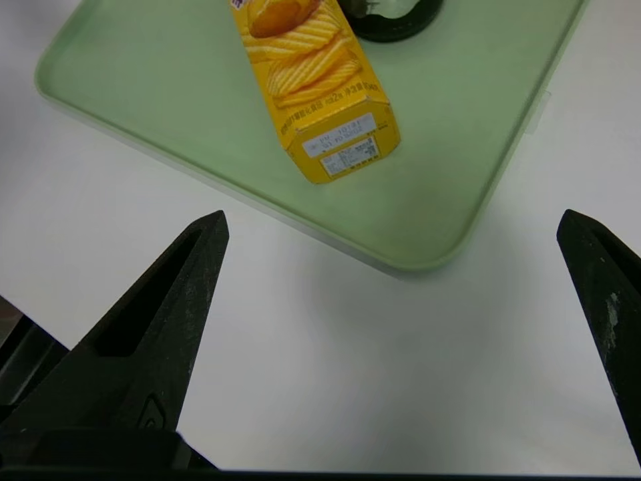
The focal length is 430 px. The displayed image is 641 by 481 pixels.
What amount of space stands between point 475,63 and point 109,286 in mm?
283

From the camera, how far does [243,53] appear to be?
1.069ft

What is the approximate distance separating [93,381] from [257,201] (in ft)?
0.730

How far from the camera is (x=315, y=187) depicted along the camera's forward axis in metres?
0.275

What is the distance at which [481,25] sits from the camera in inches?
10.76

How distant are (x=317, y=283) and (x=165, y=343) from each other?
0.180 meters

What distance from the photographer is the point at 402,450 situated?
0.218 m

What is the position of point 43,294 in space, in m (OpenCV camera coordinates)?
(-0.196, 0.038, 0.321)

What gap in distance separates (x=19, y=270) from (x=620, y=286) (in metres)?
0.377

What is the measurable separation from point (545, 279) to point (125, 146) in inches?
11.99

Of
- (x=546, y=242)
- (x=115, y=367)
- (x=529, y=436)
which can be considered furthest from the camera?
(x=546, y=242)

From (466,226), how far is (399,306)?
59 millimetres

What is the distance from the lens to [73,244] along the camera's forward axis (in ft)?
1.068

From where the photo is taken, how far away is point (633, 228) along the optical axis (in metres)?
0.214

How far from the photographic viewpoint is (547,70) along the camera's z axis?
25.0cm

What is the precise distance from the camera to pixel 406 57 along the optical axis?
0.929 feet

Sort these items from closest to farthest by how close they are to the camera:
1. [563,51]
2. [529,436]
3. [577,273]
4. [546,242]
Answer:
[577,273] < [529,436] < [546,242] < [563,51]

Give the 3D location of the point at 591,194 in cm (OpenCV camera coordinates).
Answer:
(14.9, -2.5, 22.5)

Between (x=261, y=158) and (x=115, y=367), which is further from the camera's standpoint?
(x=261, y=158)

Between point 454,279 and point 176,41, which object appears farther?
point 176,41

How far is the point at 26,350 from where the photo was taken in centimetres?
44.8

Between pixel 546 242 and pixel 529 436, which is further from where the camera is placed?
pixel 546 242

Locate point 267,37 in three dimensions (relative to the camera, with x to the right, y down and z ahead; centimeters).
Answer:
(-2.9, -11.4, 24.5)
